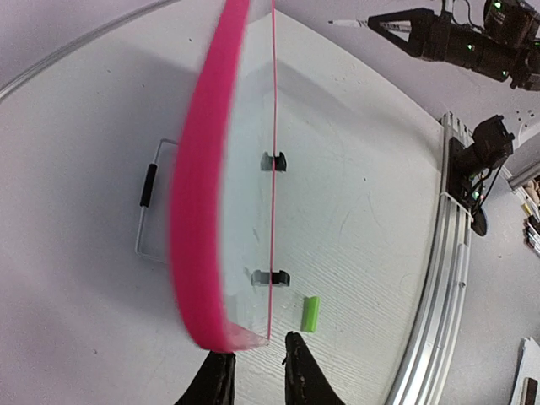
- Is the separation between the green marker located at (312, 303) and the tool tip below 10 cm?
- no
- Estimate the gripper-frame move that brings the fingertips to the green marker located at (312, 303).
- right: 5.6 cm, down: 15.6 cm and forward: 16.7 cm
